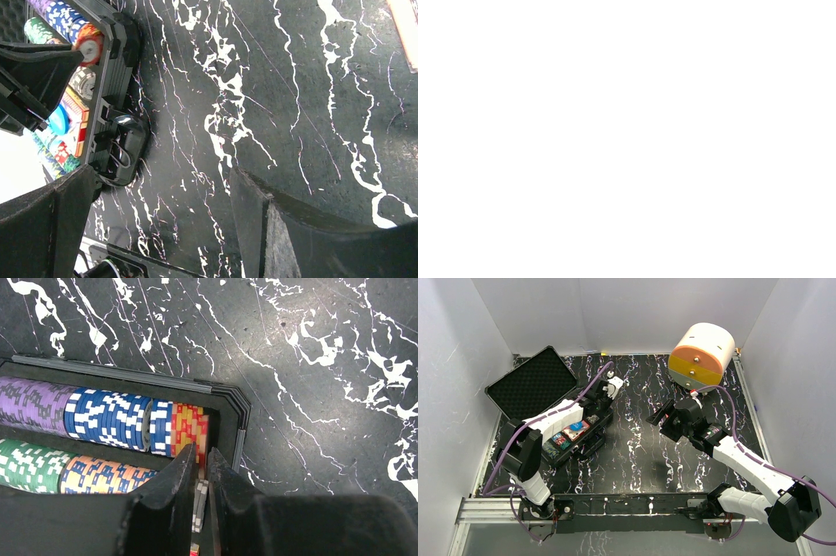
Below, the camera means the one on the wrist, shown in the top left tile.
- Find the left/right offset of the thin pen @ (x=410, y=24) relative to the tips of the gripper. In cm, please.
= right: 15.5
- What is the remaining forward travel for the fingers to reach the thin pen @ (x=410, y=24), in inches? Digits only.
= 3.3
